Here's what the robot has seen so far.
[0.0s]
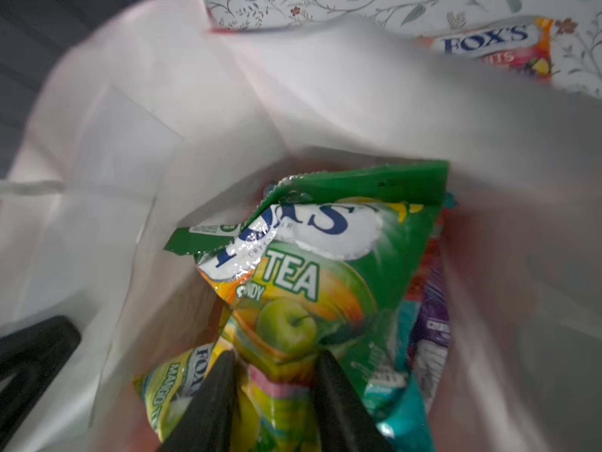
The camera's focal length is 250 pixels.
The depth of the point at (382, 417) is 3in.
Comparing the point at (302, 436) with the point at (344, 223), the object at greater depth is the point at (344, 223).
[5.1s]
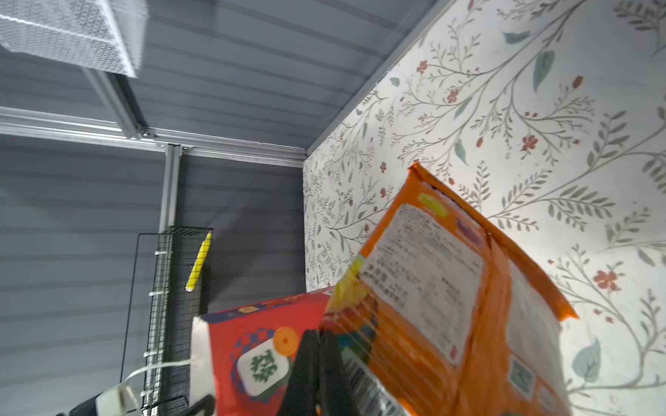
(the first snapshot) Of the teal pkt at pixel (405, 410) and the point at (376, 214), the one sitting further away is the point at (376, 214).
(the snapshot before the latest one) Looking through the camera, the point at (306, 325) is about 4in away.
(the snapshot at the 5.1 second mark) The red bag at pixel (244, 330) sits 10in from the camera.
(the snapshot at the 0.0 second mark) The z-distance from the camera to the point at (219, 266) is 5in.
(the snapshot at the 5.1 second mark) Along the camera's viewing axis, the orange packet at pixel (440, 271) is 4in out.
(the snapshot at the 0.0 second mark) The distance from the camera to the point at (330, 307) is 4in.
